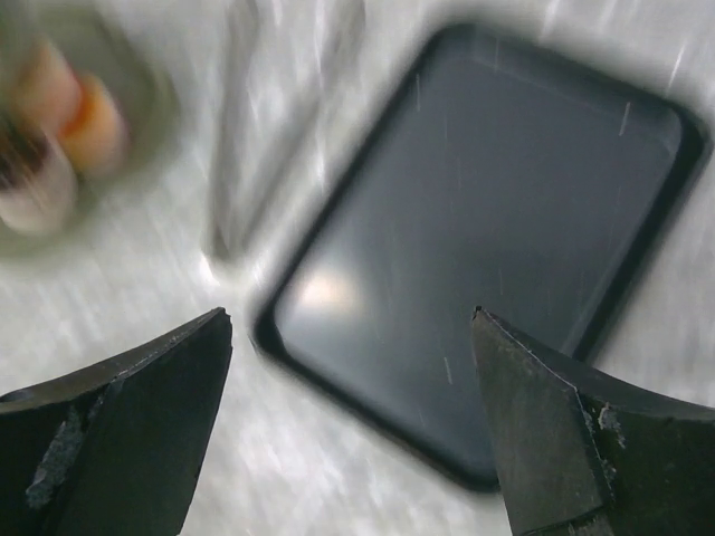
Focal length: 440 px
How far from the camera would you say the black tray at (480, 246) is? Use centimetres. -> around 35.5 centimetres
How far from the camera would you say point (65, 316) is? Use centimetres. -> around 39.8 centimetres
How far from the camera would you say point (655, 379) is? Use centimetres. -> around 32.1 centimetres
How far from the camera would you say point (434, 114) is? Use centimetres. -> around 38.1 centimetres
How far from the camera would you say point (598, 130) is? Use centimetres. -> around 35.9 centimetres
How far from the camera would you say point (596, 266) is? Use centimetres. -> around 34.0 centimetres
